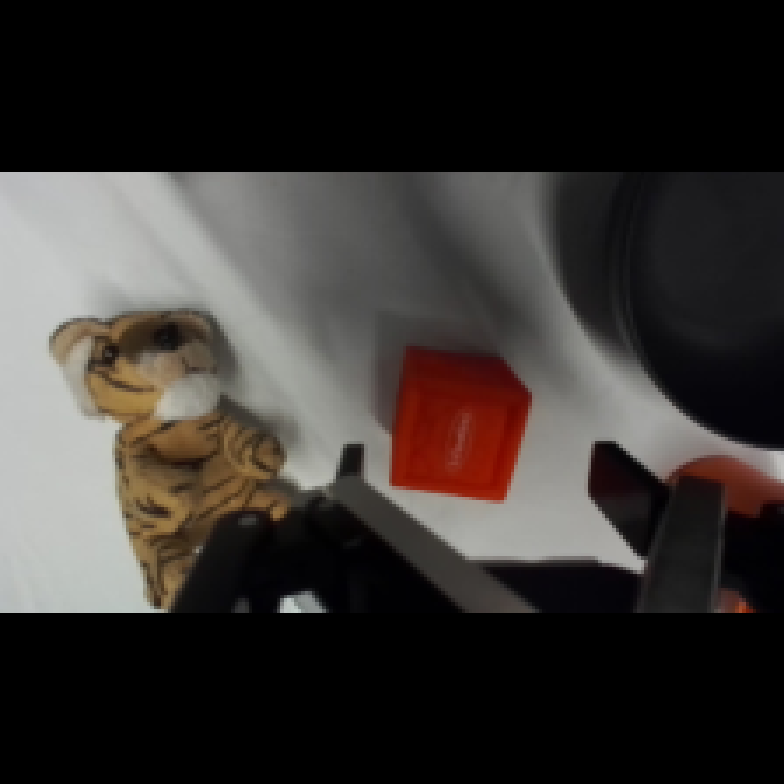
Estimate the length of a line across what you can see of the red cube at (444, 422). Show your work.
Real size ≈ 5.8 cm
Opposite edges: (397, 415), (522, 434)
Size in pixels = √((522 − 397)² + (434 − 415)²) = 126 px
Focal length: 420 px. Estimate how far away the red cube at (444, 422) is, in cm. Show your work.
Distance from the camera = focal length × real size / size in pixels = 420 × 5.8 / 126 = 19.3 cm
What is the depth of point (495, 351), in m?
0.230
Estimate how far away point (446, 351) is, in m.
0.229
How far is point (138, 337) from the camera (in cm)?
18.9
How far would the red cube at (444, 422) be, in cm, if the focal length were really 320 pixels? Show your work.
Distance from the camera = focal length × real size / size in pixels = 320 × 5.8 / 126 = 14.7 cm
